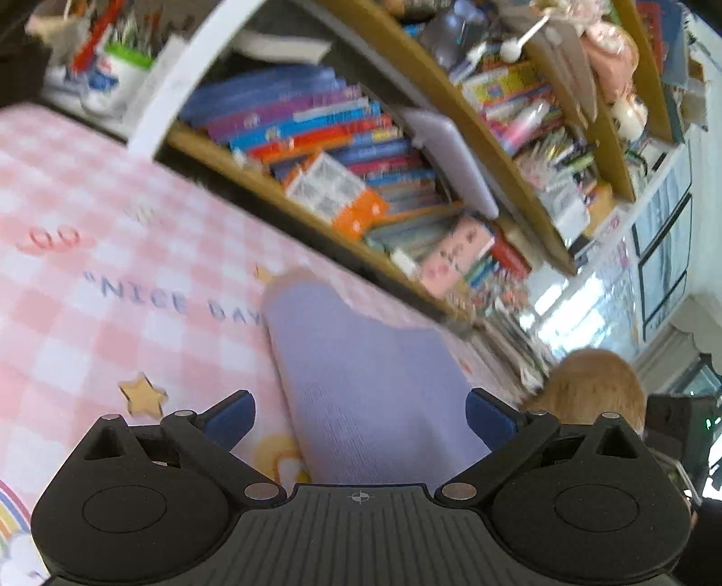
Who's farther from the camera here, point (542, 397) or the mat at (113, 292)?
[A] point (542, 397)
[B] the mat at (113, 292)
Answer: [A] point (542, 397)
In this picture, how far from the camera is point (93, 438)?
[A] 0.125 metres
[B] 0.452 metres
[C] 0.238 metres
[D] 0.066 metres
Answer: [D] 0.066 metres
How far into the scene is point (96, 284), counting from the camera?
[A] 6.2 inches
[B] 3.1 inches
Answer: [A] 6.2 inches
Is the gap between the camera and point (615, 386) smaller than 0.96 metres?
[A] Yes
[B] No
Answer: [A] Yes
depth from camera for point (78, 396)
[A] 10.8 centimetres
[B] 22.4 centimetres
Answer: [A] 10.8 centimetres
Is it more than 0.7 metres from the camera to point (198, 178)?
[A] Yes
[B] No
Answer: [B] No
